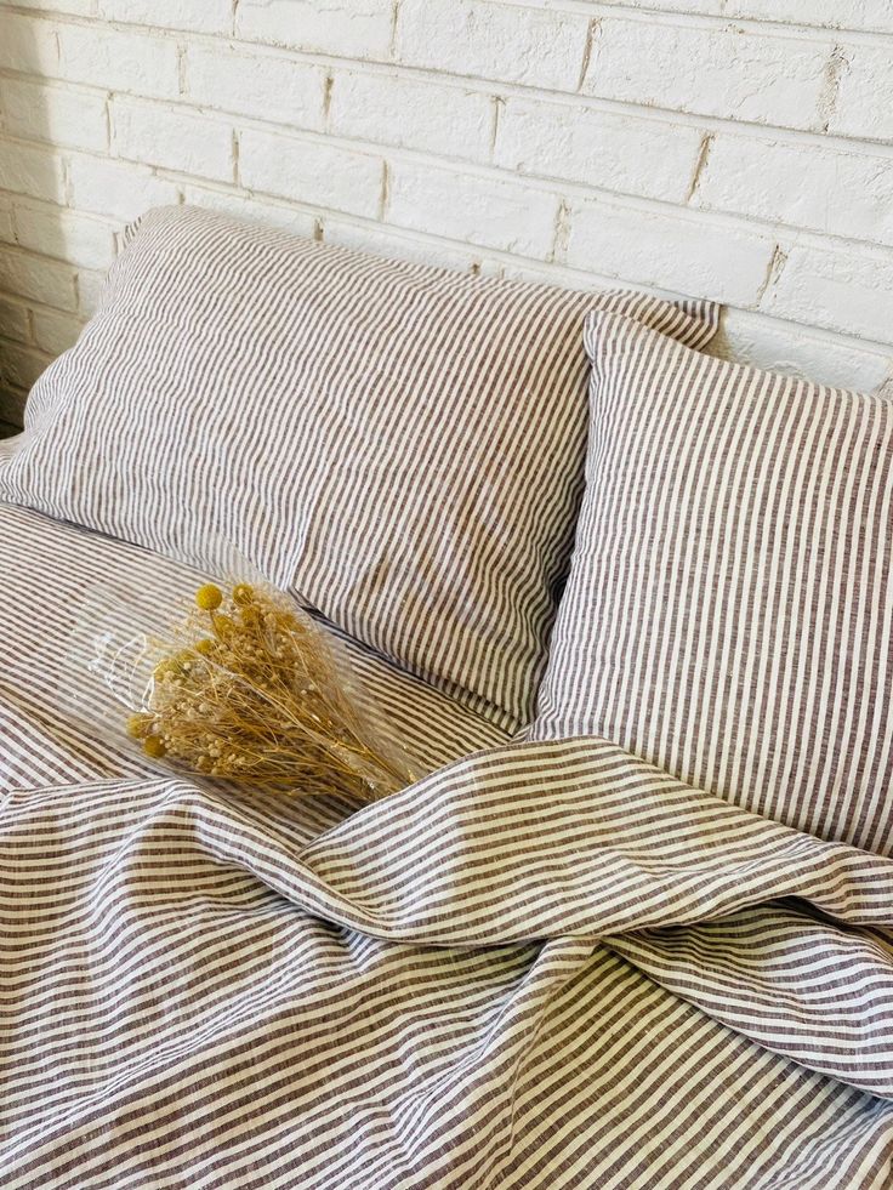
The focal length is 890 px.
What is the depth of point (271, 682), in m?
0.704
